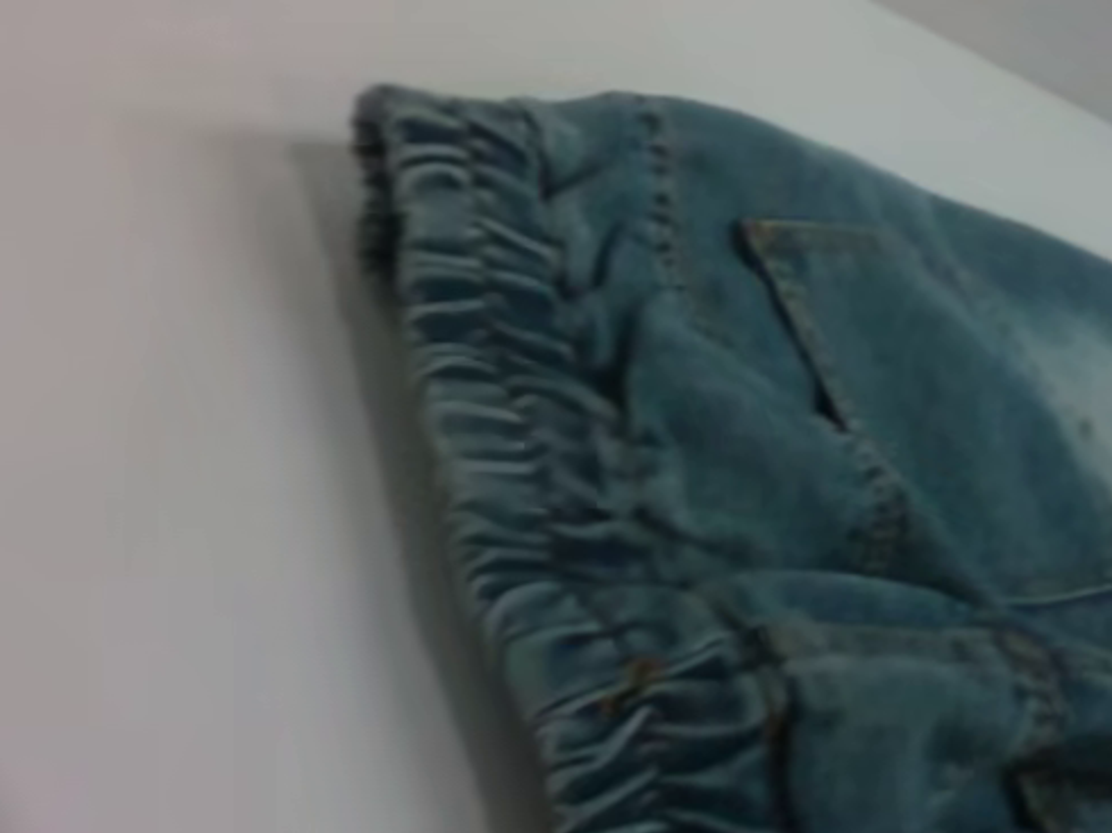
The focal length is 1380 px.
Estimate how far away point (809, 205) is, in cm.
39.8
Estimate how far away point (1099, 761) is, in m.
0.354
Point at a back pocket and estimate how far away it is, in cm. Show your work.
Location: (924, 380)
Opposite edges: (821, 226), (1065, 597)
Size in the image = √((1065 - 821)² + (597 - 226)²) = 444 px
True size ≈ 12.8 cm
Depth = focal length · true size / size in the image = 1380 · 12.8 / 444 = 39.8 cm
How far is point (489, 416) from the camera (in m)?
0.272
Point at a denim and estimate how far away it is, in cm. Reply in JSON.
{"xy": [924, 566], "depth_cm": 33.8}
